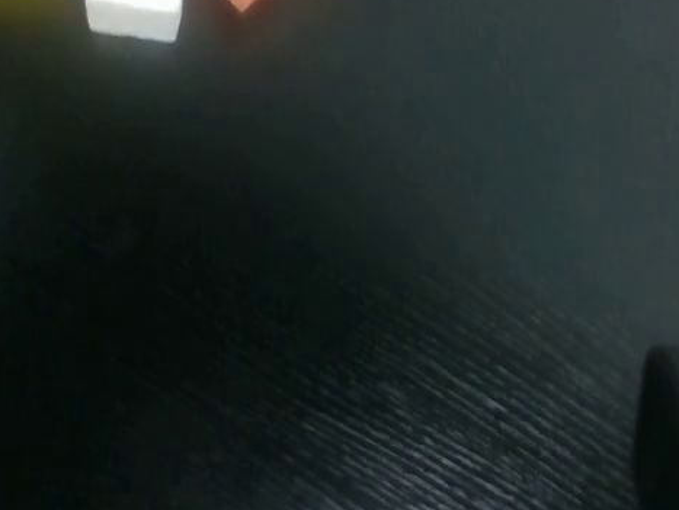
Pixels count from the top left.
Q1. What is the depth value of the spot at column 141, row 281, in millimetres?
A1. Depth: 401 millimetres.

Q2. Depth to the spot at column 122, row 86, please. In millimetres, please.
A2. Its depth is about 424 millimetres.

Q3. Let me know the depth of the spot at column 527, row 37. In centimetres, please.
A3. Roughly 48.2 centimetres from the viewpoint.

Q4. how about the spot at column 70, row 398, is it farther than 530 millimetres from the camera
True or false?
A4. false

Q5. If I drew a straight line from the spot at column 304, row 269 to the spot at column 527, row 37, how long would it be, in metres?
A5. Just about 0.185 metres.

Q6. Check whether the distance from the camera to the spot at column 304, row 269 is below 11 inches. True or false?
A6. false

